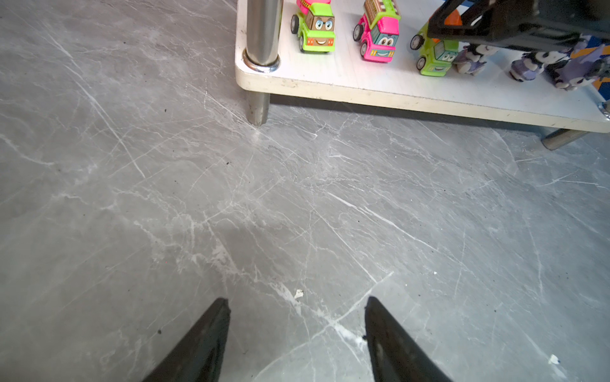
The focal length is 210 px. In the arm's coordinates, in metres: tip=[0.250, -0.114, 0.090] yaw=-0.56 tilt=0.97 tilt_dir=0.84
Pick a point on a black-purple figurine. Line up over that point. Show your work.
Black-purple figurine: at (471, 60)
Spot straight below the gripper: (273, 307)
Gap right in the image ~ 0.188 m
Gap up in the image ~ 0.219 m
Image right, in the arm's axes = (cos(yaw), sin(yaw)) = (cos(-0.56), sin(-0.56)) = (0.847, -0.531)
Image up, in the arm's axes = (-sin(yaw), cos(yaw)) = (0.531, 0.847)
Move = gap right * image right + gap up * image up = 0.188 * (0.847, -0.531) + 0.219 * (0.531, 0.847) = (0.276, 0.086) m
Goal = tip + move = (0.250, -0.114) + (0.276, 0.086) = (0.526, -0.028) m
Distance to move = sqrt(0.276**2 + 0.086**2) = 0.289 m
Lined up already (within 0.02 m)? 0.289 >= 0.02, so no
